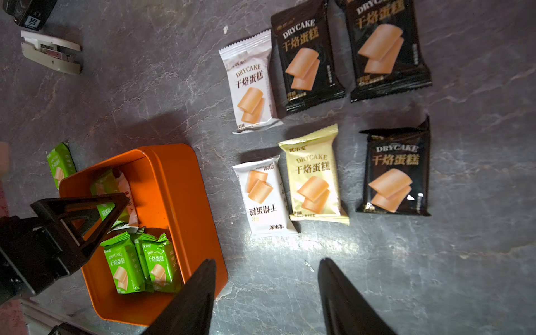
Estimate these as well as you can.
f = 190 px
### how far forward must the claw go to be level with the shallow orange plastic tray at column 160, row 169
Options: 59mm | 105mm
105mm

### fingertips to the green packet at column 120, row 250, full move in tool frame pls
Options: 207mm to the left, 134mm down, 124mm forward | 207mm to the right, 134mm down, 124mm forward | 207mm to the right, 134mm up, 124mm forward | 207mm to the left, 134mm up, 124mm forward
207mm to the left, 134mm down, 124mm forward

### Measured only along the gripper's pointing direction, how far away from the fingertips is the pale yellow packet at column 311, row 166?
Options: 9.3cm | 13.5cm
9.3cm

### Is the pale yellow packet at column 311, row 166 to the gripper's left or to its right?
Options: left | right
right

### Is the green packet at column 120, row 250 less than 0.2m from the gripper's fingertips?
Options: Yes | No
No

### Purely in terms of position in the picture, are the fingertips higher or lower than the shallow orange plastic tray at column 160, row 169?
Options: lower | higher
lower

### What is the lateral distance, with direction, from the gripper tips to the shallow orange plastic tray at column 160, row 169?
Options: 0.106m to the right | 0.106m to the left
0.106m to the left

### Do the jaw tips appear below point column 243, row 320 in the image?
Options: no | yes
no

